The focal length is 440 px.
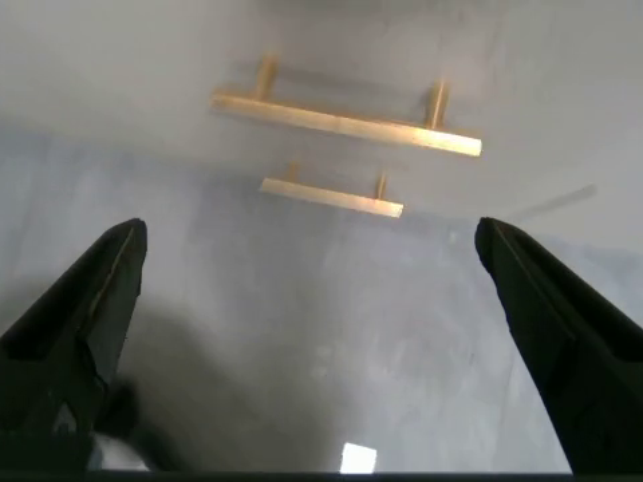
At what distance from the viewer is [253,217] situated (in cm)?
63.6

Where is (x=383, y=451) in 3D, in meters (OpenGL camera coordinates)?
(0.080, -0.277, -0.588)

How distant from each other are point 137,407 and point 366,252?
395 millimetres

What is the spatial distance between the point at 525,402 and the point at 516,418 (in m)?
0.024

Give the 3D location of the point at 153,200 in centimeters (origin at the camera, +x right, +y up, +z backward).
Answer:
(-25.3, 6.1, -64.5)

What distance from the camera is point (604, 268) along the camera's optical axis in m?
0.610

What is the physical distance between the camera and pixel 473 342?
0.604 metres

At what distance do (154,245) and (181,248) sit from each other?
0.140ft

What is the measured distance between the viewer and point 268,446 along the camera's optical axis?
60.3 cm

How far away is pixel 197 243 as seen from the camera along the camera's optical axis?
2.085ft

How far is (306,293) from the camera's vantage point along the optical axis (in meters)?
0.621

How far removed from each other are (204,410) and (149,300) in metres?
0.175

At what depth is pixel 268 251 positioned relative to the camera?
630mm

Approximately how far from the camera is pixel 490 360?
60.0 centimetres

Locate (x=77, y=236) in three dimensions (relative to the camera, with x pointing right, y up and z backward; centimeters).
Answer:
(-37.3, 0.7, -64.4)

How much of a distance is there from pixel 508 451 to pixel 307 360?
0.277 metres

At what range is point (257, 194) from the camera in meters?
0.640

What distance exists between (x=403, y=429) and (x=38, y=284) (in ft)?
1.868
